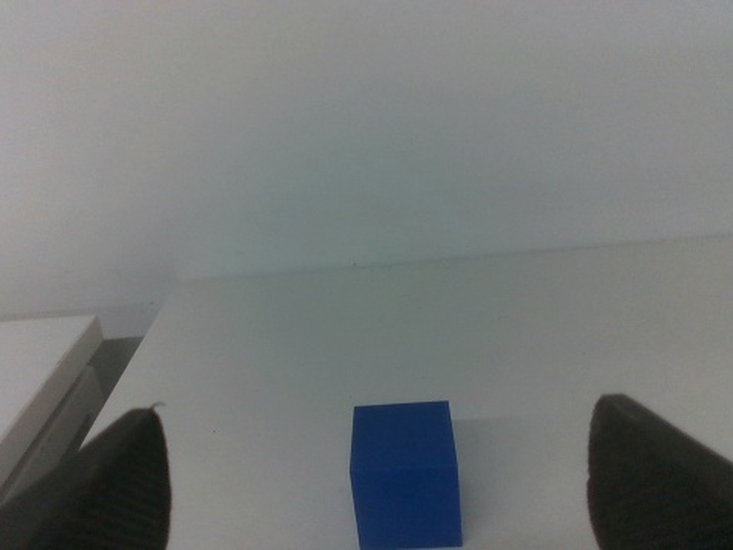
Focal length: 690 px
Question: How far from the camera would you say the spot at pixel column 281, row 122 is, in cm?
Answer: 57.5 cm

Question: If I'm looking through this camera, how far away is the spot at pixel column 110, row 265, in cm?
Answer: 63.6 cm

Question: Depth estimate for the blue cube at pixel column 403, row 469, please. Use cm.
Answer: 30.9 cm

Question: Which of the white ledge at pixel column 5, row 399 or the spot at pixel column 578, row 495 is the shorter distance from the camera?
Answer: the spot at pixel column 578, row 495

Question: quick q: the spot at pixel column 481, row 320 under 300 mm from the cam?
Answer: no

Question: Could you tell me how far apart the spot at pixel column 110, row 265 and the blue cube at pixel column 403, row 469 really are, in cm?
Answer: 42.4 cm

